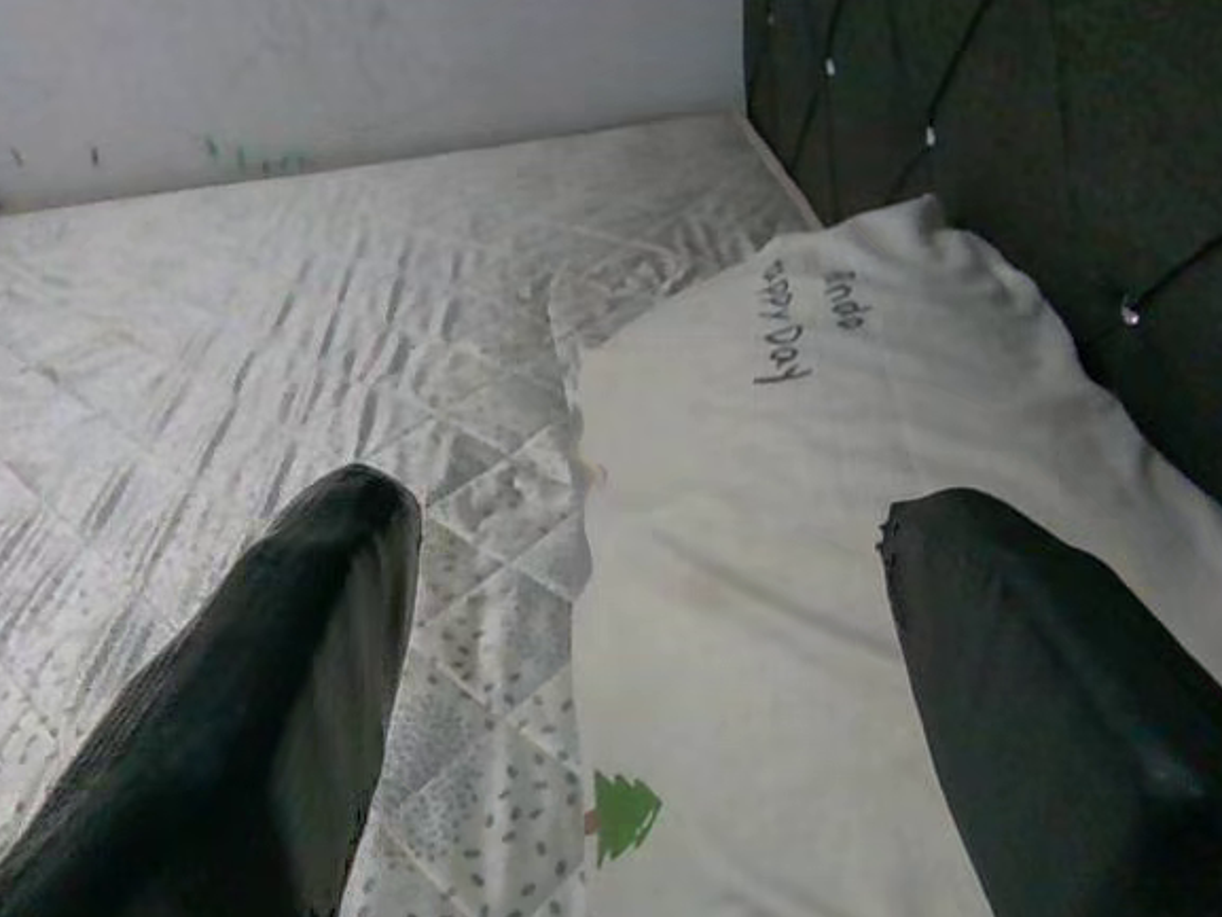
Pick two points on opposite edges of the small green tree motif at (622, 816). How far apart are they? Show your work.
True size ≈ 3.2 cm
Endpoints: (613, 859), (630, 783)
Size in the image = √((630 - 613)² + (859 - 783)²) = 78 px
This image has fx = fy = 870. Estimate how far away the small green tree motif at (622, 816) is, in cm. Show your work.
Distance from the camera = focal length × true size / size in the image = 870 × 3.2 / 78 = 35.7 cm
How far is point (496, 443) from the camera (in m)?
0.758
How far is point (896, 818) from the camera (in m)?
0.304
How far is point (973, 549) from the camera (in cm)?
8.5
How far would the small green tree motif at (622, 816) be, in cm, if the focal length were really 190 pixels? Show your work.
Distance from the camera = focal length × true size / size in the image = 190 × 3.2 / 78 = 7.8 cm
